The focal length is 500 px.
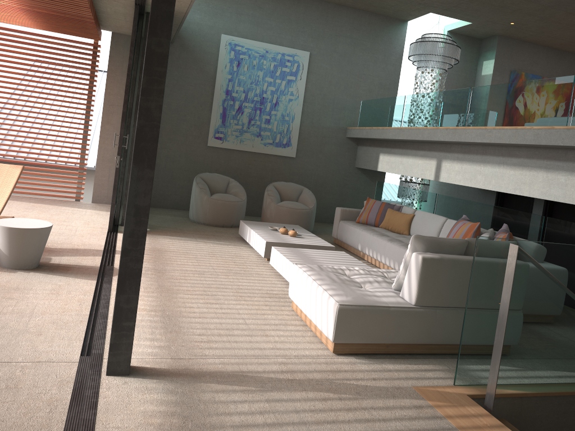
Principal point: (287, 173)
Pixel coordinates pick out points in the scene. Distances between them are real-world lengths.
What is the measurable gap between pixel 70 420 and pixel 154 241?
399cm

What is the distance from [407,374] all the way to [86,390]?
1968 mm

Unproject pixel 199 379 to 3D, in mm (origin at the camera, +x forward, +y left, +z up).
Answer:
(2814, 498, -1164)

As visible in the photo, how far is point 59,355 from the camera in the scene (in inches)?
115

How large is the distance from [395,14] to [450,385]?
809 cm

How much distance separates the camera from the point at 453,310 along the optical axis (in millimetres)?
3634

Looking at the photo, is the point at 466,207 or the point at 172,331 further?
the point at 466,207

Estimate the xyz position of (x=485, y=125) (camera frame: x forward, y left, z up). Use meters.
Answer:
(6.40, -2.55, 0.63)

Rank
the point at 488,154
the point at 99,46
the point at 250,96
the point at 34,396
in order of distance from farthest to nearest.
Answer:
the point at 250,96 → the point at 99,46 → the point at 488,154 → the point at 34,396

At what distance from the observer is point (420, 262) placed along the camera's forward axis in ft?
11.6

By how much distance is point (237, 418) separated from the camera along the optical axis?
247cm

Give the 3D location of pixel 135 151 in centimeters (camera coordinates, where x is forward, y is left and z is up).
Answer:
(265, 81, 12)

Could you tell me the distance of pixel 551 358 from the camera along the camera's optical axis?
3.42 metres

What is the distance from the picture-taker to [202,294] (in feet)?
14.2

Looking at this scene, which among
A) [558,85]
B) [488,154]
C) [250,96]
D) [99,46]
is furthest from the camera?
[250,96]

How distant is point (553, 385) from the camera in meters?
3.41

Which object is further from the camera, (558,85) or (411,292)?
(558,85)

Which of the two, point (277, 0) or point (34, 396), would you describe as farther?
point (277, 0)

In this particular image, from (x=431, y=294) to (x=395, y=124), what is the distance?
211 inches

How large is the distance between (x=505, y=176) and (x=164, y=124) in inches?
224

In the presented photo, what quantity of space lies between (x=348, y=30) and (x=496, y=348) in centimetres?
780

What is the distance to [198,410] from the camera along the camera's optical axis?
2488 mm

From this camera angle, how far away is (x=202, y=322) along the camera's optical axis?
369cm
